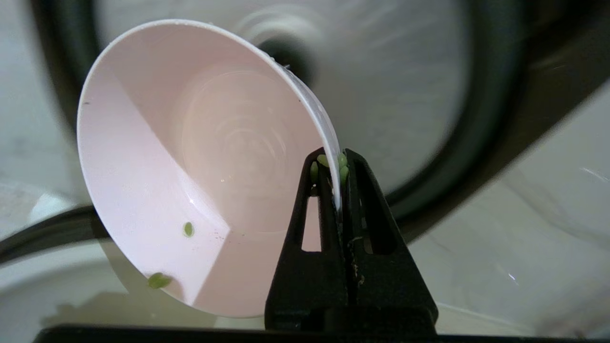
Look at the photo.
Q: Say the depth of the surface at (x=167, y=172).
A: 17.7 centimetres.
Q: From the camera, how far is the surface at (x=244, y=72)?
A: 15.2 centimetres.
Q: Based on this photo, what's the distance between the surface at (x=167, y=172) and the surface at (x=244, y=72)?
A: 7.5 centimetres.
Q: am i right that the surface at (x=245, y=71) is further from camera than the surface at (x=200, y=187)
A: No.
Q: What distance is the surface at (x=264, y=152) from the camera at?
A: 17.0 centimetres.
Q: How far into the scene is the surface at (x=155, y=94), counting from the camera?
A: 15.4 centimetres.
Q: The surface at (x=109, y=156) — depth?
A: 15.7 centimetres.
